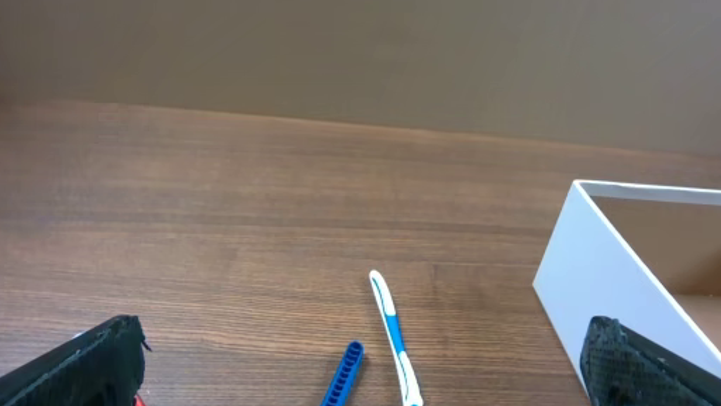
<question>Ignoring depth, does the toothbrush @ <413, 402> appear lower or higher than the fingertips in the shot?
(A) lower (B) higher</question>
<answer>A</answer>
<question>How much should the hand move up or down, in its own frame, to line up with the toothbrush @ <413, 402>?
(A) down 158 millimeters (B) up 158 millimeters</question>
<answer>A</answer>
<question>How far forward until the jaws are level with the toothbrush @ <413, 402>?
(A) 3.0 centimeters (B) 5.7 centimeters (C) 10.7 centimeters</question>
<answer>C</answer>
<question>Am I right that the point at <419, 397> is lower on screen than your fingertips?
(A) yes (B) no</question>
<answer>A</answer>
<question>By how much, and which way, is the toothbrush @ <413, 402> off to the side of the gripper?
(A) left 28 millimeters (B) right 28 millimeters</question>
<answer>B</answer>
